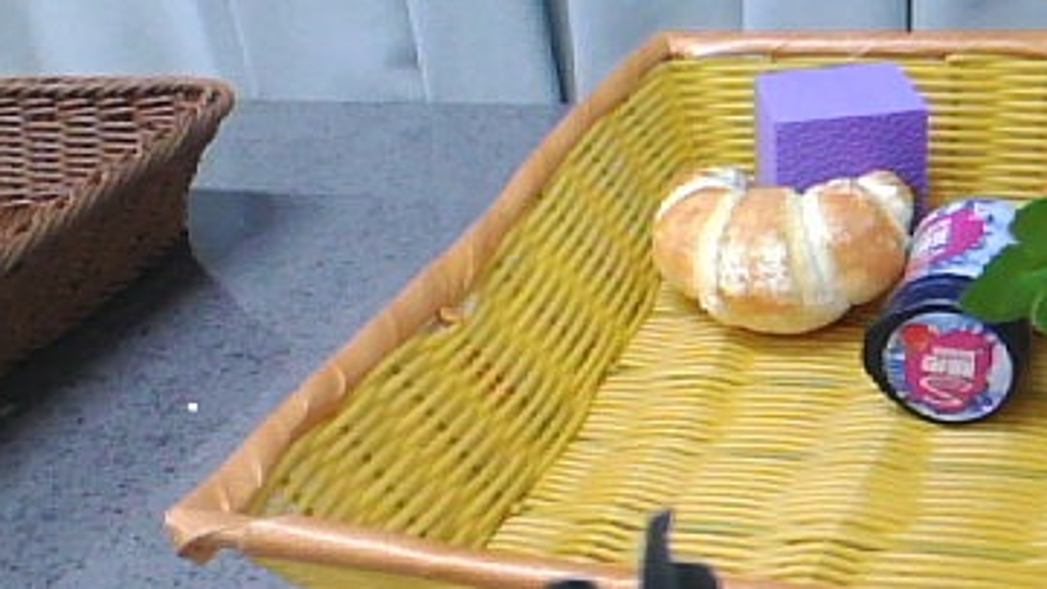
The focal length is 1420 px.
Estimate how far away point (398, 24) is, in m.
0.83
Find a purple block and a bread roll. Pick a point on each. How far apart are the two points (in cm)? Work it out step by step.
Purple block: pixel (851, 120), depth ≈ 53.0 cm
Bread roll: pixel (772, 259), depth ≈ 49.7 cm
Difference in the image plane ≈ 6.2 cm
Depth difference = 53.0 - 49.7 = 3.3 cm
Total distance = sqrt(difference in the image plane^2 + depth difference^2) = sqrt(6.2^2 + 3.3^2) = 7.0 cm
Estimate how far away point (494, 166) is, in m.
0.73
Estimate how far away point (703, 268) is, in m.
0.51
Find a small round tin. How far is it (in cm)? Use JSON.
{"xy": [941, 361], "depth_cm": 45.2}
